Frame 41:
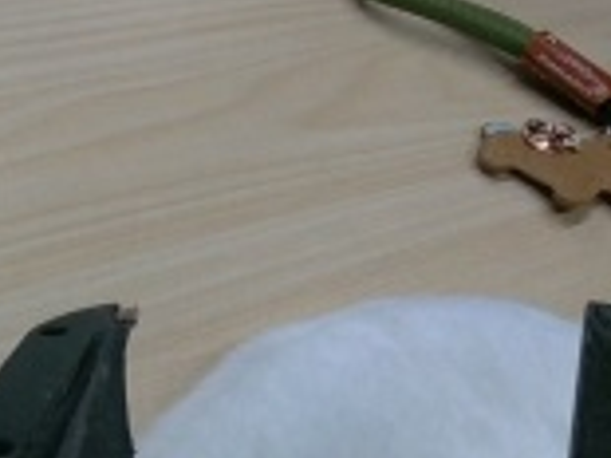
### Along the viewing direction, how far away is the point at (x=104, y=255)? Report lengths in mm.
197 mm

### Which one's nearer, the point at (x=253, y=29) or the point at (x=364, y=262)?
the point at (x=364, y=262)

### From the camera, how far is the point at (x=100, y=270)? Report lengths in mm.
193 mm

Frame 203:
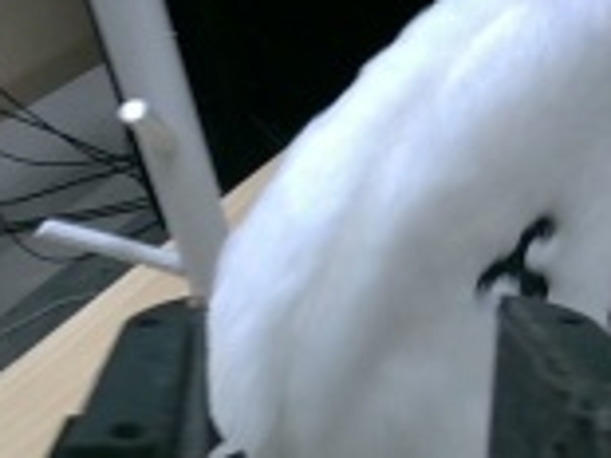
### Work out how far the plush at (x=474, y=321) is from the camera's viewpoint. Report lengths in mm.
135 mm

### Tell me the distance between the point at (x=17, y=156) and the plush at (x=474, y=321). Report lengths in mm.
2164 mm

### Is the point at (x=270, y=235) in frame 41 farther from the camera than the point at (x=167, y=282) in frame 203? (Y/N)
N

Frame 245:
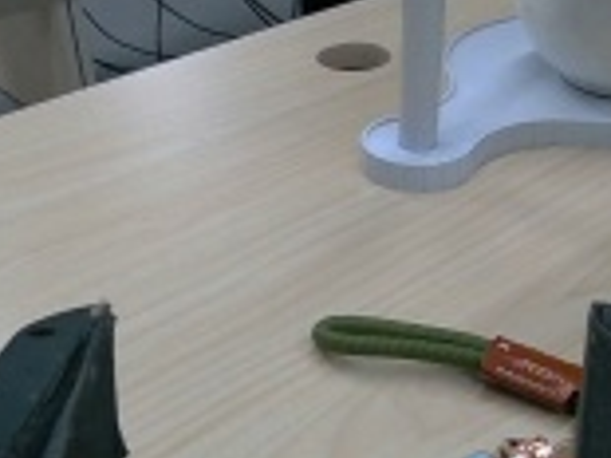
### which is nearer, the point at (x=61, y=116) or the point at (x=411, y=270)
the point at (x=411, y=270)

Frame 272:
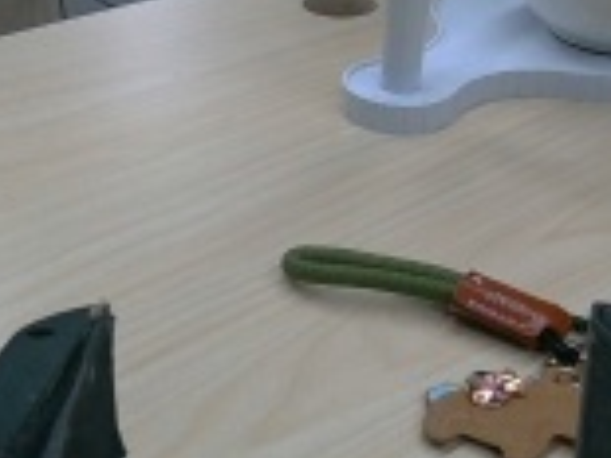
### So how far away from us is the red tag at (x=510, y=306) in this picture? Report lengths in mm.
290 mm

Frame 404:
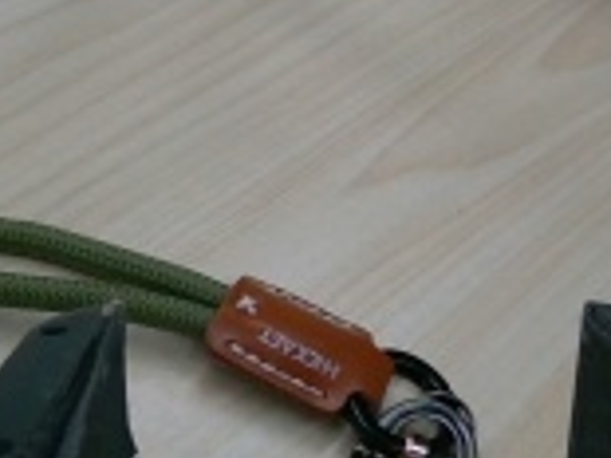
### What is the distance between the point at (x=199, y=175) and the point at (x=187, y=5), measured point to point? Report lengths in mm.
67 mm

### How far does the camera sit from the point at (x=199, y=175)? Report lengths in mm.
219 mm

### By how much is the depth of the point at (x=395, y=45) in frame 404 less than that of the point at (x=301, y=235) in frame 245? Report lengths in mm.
130 mm

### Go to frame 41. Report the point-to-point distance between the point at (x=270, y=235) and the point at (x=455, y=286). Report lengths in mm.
49 mm

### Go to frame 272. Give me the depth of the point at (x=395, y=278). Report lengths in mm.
304 mm

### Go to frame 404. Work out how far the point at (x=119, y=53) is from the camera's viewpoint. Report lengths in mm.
242 mm

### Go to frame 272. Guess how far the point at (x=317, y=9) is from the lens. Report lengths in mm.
555 mm

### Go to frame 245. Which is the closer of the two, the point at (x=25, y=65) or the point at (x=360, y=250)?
the point at (x=360, y=250)

